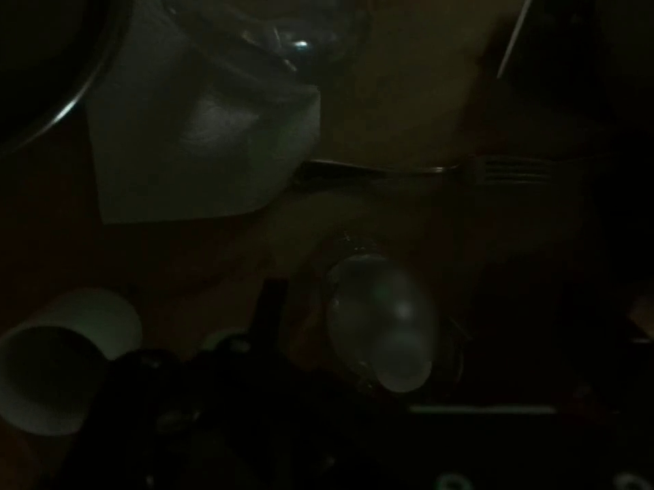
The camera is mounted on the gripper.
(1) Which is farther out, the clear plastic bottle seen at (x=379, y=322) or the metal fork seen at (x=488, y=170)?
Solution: The metal fork
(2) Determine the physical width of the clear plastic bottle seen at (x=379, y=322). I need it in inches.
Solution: 2.4 in
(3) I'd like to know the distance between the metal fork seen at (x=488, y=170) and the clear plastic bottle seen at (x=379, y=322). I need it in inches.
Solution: 8.7 in
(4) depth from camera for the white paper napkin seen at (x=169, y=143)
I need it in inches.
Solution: 15.1 in
